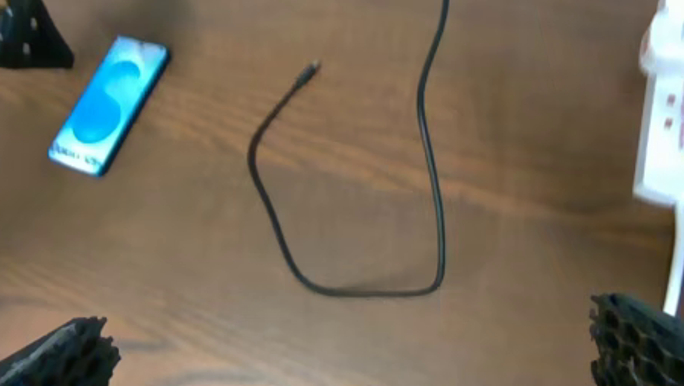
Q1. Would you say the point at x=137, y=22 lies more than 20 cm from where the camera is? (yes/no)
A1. Yes

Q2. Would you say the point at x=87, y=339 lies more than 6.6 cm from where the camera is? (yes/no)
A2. Yes

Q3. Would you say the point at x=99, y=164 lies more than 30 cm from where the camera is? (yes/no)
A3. Yes

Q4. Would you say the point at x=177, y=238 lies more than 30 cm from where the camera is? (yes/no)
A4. Yes

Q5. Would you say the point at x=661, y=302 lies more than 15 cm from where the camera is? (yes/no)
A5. Yes

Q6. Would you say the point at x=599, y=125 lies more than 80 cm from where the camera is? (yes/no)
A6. No

